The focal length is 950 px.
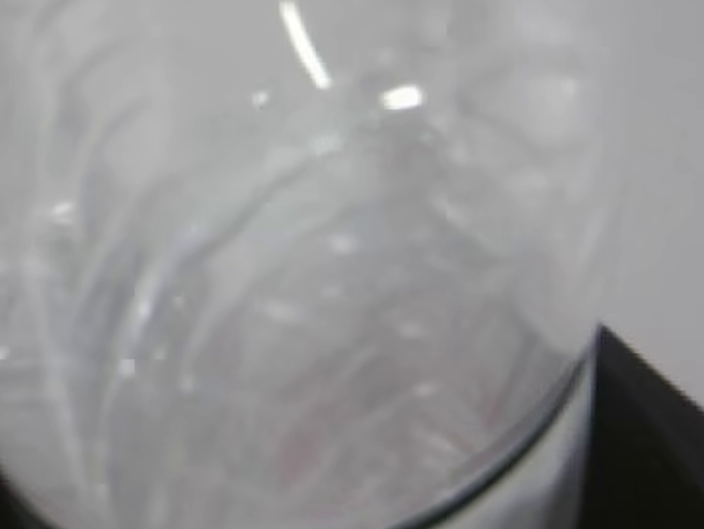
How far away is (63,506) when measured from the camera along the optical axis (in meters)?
0.105

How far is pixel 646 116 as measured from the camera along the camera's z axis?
321 mm

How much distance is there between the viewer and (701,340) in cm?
31.4

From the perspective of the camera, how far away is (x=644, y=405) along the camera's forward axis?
0.311 feet

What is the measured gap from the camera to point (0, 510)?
3.39 inches

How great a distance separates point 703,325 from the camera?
31.4cm

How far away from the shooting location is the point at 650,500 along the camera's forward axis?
0.290ft

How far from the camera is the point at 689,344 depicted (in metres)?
0.315

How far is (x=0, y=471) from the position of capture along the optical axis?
8.6cm
